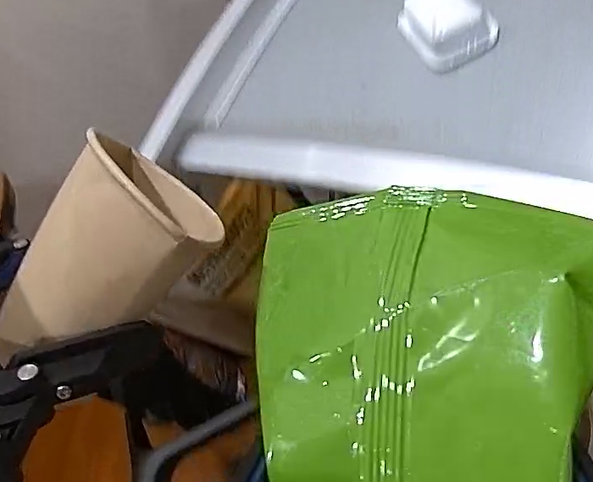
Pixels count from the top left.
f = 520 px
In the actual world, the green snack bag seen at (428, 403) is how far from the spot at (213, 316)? 898 millimeters
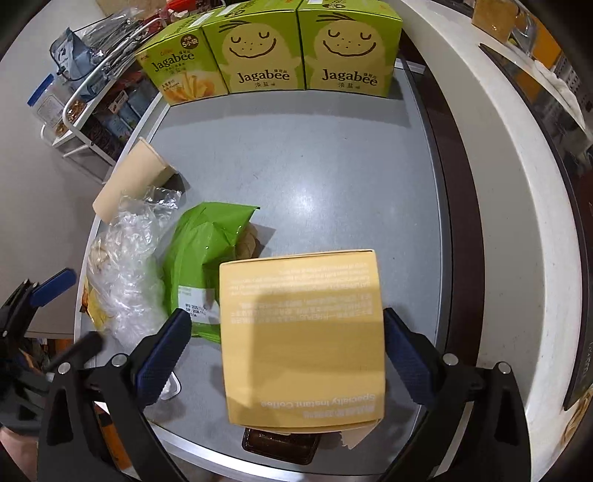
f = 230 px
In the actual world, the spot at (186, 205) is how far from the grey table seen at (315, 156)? 134 millimeters
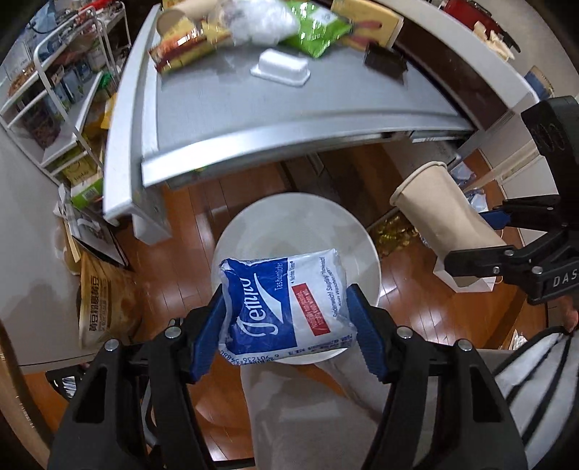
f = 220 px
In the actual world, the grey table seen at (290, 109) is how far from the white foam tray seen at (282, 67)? 45 millimeters
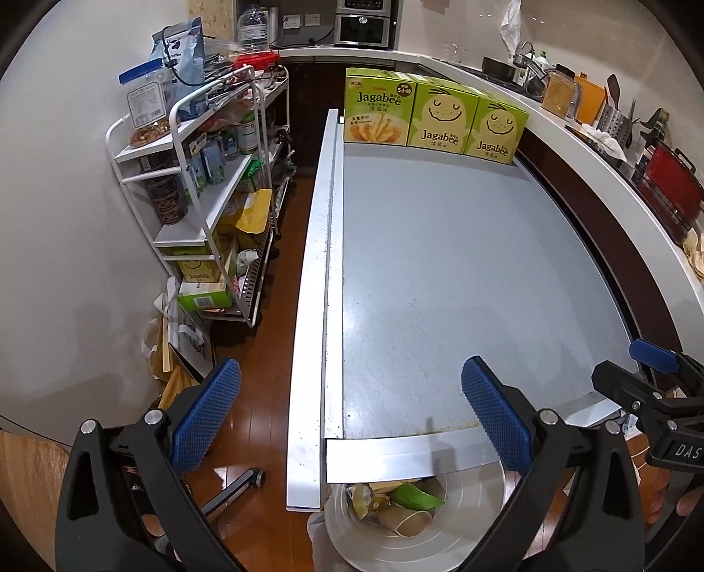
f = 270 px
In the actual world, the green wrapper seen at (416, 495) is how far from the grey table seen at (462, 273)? 419 millimeters
